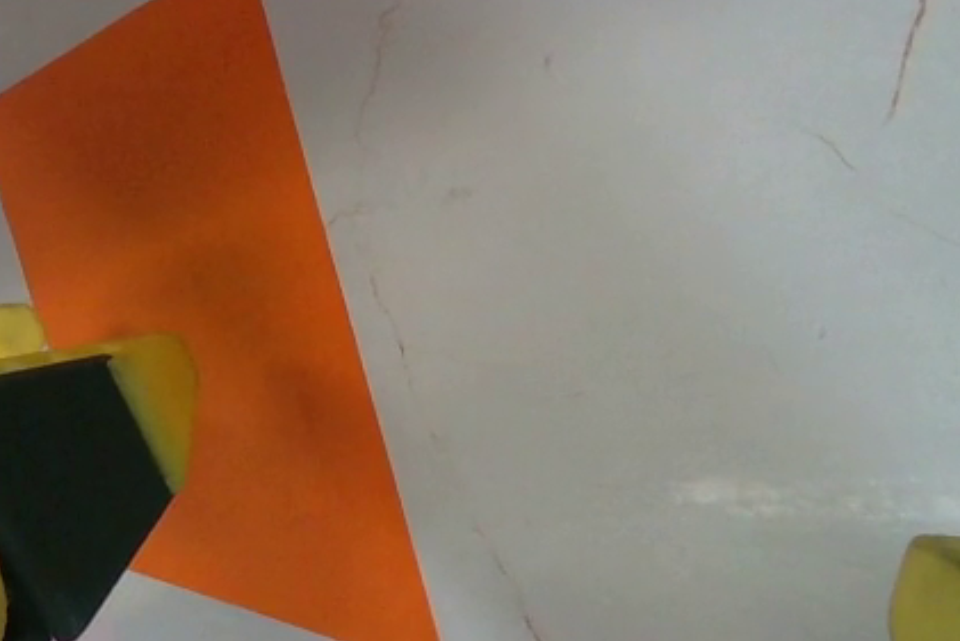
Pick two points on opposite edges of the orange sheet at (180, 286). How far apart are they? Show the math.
Physical size: about 19.6 cm
Edge pixels: (109, 28), (273, 617)
Size in the image = sqrt((273 - 109)^2 + (617 - 28)^2) = 611 px
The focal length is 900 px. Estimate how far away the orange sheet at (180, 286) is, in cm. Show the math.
Distance from the camera = focal length * physical size / size in the image = 900 * 19.6 / 611 = 28.9 cm
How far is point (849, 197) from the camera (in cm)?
13.6
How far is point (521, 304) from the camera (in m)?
0.186
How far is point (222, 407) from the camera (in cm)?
28.2
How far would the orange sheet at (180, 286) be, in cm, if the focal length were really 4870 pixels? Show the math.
Distance from the camera = focal length * physical size / size in the image = 4870 * 19.6 / 611 = 156.2 cm
